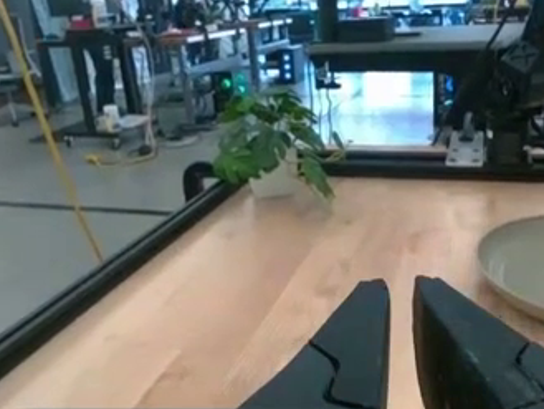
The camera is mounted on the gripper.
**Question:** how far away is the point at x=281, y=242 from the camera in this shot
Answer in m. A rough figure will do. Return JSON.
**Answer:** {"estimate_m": 0.56}

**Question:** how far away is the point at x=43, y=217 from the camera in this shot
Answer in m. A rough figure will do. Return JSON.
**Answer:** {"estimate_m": 2.76}

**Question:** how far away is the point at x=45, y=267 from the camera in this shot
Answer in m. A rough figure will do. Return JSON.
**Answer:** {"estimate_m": 2.25}

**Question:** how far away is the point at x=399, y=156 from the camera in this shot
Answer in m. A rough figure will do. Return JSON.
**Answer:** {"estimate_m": 0.75}

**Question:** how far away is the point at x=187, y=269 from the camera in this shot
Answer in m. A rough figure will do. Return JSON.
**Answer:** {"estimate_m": 0.53}

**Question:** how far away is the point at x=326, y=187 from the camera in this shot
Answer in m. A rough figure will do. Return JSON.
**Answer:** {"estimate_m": 0.62}

